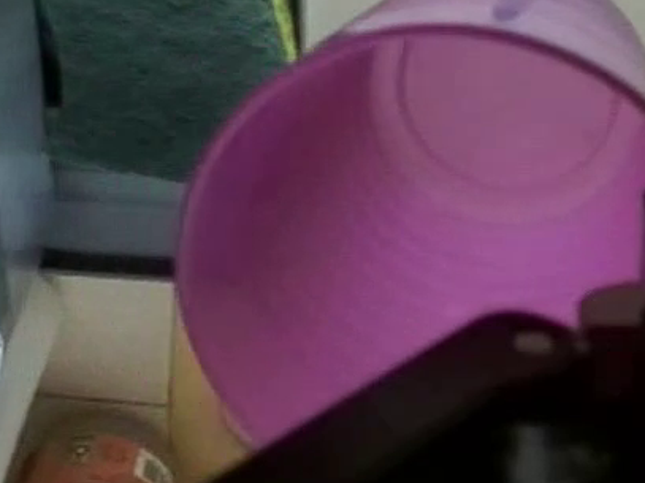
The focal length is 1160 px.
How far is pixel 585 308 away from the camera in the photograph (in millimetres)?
133

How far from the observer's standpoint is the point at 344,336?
201mm

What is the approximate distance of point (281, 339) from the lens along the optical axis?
19.4cm

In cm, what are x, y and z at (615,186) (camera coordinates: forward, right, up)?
(21.4, 5.5, 1.0)

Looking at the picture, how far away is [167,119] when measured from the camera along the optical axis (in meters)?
0.360

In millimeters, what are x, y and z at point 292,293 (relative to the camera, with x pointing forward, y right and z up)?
(198, -5, -9)

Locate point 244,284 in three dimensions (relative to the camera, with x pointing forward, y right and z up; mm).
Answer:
(191, -12, -7)

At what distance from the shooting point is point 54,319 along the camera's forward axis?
491mm

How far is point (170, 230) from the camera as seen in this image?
412 millimetres

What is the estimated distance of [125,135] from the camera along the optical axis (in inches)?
14.34

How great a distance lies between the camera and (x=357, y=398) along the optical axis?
11.4 centimetres

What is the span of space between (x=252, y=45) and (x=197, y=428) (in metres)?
0.256

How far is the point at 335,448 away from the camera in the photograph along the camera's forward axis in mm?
106
